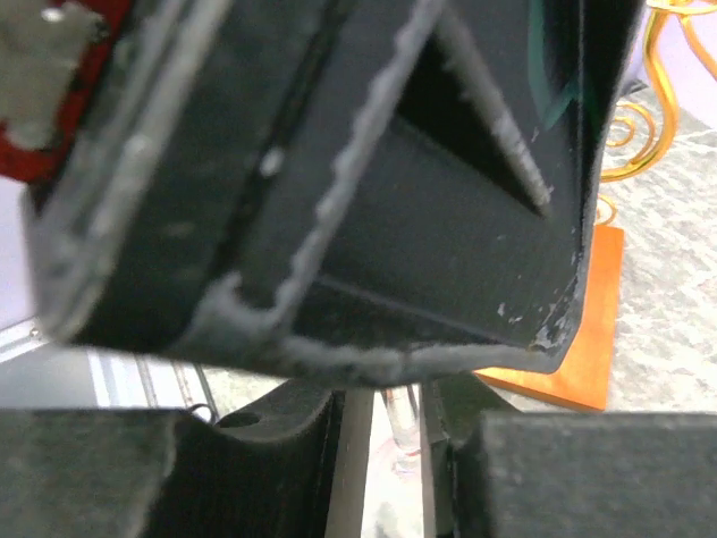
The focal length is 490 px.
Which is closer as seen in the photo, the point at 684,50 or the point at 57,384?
the point at 57,384

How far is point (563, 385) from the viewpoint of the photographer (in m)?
0.419

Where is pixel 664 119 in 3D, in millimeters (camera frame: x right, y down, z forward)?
(188, -92, 282)

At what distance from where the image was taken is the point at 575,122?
0.207 ft

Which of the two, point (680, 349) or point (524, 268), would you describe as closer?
point (524, 268)

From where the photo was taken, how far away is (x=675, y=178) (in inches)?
22.41

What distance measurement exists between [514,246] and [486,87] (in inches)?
0.99

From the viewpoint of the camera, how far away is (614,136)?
620 mm

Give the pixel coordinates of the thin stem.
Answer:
(404,421)

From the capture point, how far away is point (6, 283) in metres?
0.504

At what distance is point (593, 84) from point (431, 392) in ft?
0.188

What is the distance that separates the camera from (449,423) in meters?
0.071

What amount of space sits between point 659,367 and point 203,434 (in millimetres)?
504

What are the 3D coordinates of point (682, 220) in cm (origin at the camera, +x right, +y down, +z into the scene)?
(37.7, -5.6, 53.2)

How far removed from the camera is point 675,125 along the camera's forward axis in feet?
0.918

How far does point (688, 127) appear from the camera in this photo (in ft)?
2.029

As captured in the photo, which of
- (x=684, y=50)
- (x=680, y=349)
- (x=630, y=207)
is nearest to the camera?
(x=680, y=349)

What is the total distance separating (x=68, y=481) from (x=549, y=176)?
0.058 m
